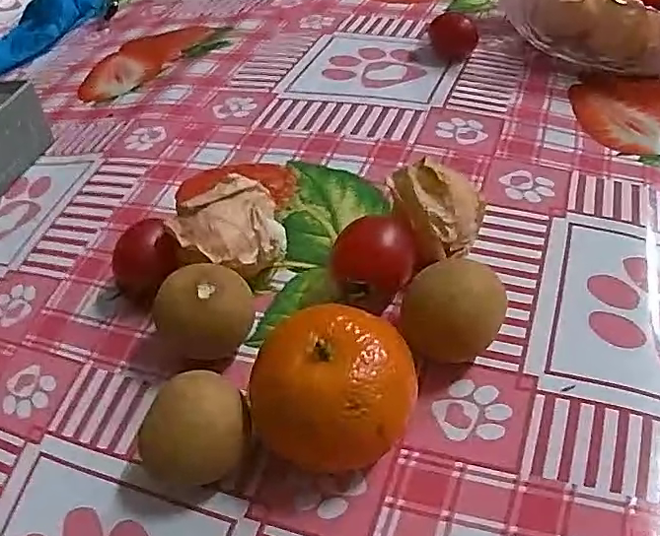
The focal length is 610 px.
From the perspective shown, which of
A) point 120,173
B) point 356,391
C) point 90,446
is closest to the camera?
point 356,391

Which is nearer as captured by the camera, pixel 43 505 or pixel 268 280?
pixel 43 505

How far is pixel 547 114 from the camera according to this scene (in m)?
0.235

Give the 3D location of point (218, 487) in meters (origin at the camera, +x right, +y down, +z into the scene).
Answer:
(-0.027, 0.051, 0.137)

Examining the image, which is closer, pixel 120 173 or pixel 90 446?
pixel 90 446

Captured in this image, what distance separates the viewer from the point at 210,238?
167 mm

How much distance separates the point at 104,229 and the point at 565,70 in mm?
211

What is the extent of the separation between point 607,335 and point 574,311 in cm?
1.2

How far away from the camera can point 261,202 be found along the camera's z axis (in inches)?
7.18

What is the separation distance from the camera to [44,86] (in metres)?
0.321

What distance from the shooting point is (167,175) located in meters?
0.229

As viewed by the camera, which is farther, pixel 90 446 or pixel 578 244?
pixel 578 244

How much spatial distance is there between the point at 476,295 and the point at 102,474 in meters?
0.105

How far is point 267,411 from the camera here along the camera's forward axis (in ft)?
0.409

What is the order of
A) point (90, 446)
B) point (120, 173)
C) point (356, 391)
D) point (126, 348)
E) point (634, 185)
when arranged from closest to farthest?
point (356, 391), point (90, 446), point (126, 348), point (634, 185), point (120, 173)

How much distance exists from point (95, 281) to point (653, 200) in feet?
0.629

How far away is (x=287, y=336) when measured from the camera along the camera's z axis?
0.129 metres

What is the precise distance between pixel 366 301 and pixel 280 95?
132 millimetres

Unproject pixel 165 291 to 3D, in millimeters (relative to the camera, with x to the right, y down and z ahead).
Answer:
(-43, 5, 155)

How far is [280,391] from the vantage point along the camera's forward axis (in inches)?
4.85

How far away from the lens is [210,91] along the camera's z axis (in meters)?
0.274

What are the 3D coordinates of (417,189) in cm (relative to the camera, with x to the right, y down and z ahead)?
(2.4, -2.2, 16.7)

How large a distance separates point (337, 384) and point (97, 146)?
0.189m
